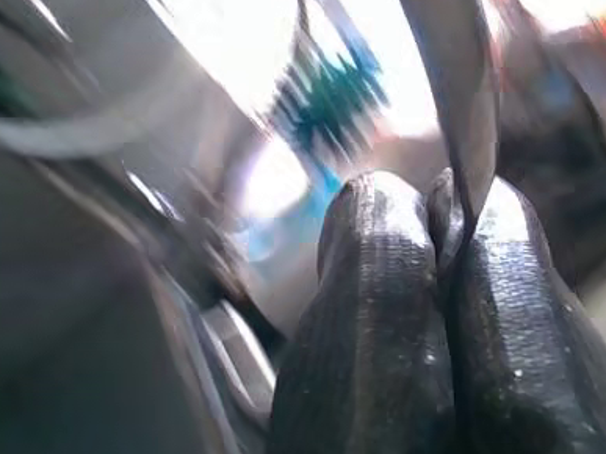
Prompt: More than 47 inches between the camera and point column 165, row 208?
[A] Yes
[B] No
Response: B

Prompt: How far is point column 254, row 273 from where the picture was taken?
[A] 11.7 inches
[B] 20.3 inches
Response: B

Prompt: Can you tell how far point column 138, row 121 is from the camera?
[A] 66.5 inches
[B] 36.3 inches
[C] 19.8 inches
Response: C

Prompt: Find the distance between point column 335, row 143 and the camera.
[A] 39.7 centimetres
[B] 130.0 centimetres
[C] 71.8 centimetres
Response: A

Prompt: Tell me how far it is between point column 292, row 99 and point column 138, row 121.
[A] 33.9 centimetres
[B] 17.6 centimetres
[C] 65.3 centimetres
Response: B

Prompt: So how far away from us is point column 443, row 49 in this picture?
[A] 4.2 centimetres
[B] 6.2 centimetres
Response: B

